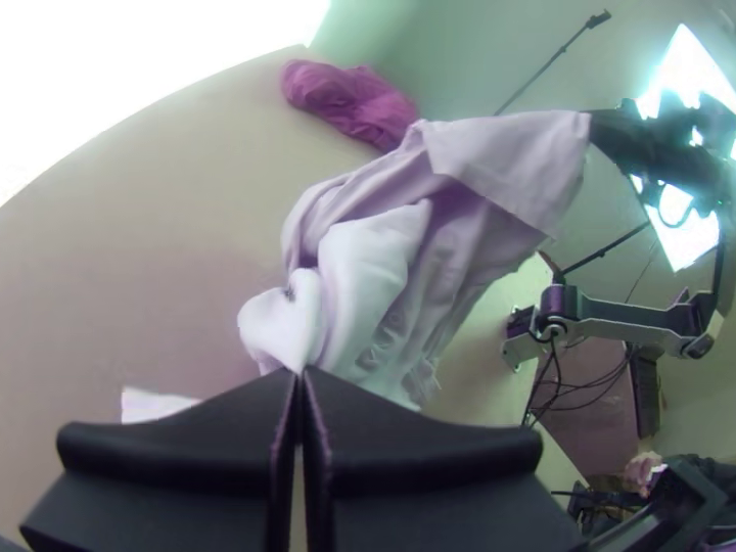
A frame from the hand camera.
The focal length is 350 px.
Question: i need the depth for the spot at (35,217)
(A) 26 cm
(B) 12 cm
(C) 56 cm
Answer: A

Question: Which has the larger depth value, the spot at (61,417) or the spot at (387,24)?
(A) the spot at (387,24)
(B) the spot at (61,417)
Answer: A

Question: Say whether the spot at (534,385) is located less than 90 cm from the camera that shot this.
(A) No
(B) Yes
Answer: B

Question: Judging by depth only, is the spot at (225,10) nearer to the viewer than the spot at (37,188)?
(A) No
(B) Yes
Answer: A

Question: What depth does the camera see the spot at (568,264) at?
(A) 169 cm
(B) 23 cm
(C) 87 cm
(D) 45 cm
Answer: A

